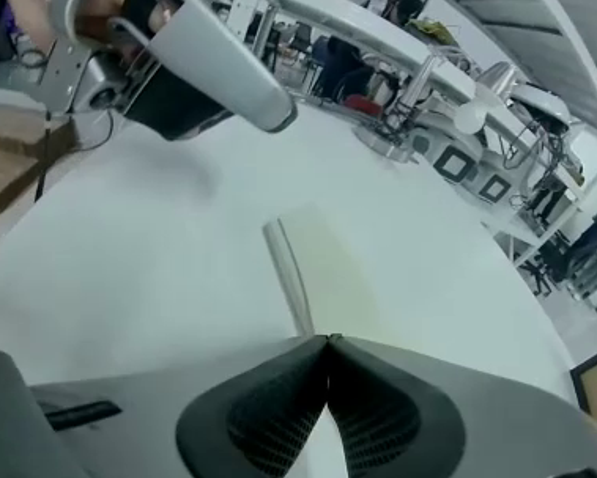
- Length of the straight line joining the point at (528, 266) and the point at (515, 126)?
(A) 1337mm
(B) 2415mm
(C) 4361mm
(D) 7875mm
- (B) 2415mm
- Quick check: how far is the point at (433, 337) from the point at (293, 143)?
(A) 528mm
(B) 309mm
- (B) 309mm
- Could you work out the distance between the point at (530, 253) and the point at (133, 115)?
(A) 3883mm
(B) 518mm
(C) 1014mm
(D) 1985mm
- (D) 1985mm
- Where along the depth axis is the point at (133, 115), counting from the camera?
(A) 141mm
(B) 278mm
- (A) 141mm
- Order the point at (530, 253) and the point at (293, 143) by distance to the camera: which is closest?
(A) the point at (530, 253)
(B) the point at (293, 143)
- (B) the point at (293, 143)
